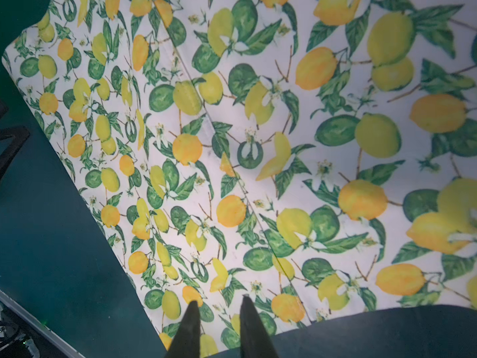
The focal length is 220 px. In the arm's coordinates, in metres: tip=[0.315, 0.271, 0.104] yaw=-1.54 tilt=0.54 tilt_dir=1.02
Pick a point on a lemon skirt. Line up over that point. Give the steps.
Lemon skirt: pixel (274, 155)
Going straight down, the gripper lands at: (262, 237)
Offset right in the picture ≈ 0.006 m
Offset up in the picture ≈ 0.058 m
Picture right, in the arm's axes = (cos(yaw), sin(yaw)) = (cos(-1.54), sin(-1.54)) = (0.031, -1.000)
Picture up, in the arm's axes = (-sin(yaw), cos(yaw)) = (1.000, 0.031)
Move = offset right * picture right + offset up * picture up = 0.006 * (0.031, -1.000) + 0.058 * (1.000, 0.031) = (0.058, -0.004) m
New position = tip + move = (0.315, 0.271) + (0.058, -0.004) = (0.373, 0.267) m
Length of the move = sqrt(0.058^2 + (-0.004)^2) = 0.058 m
Lined up to begin with (within 0.02 m)? 0.058 >= 0.02, so no
